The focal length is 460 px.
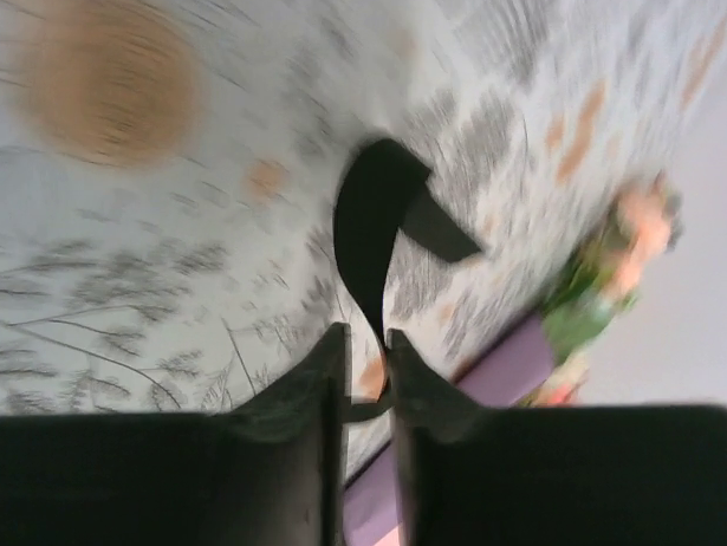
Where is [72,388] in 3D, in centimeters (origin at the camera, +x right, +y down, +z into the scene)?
(-9.5, 3.8, 14.9)

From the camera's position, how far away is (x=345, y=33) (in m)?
0.14

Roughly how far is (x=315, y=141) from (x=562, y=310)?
40.8 cm

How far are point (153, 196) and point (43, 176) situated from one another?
2.7 centimetres

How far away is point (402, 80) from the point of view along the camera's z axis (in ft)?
0.55

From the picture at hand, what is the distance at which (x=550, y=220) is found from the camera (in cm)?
37.5

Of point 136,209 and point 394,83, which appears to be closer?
point 136,209

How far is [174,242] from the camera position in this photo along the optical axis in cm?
14.3

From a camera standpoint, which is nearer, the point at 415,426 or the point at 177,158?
the point at 415,426

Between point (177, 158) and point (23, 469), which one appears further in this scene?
point (177, 158)

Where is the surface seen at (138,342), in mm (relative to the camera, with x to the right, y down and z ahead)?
(-77, 24, 157)

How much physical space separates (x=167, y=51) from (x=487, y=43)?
0.431 feet

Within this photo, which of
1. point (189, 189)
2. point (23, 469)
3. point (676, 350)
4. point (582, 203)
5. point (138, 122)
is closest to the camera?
point (23, 469)

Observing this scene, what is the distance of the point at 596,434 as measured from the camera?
0.03 metres

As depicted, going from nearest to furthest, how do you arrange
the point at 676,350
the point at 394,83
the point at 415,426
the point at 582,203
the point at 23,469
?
1. the point at 23,469
2. the point at 415,426
3. the point at 394,83
4. the point at 582,203
5. the point at 676,350

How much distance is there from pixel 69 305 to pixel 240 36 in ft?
0.29

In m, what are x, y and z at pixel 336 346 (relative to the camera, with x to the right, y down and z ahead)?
(-0.007, 0.019, 0.120)

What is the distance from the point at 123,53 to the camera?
0.340 feet

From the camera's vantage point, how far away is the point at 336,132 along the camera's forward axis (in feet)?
0.53

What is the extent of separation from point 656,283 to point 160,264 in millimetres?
669

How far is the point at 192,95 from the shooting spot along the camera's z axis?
12.0 centimetres

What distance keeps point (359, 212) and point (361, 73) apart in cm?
5.7

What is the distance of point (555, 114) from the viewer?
0.877 ft
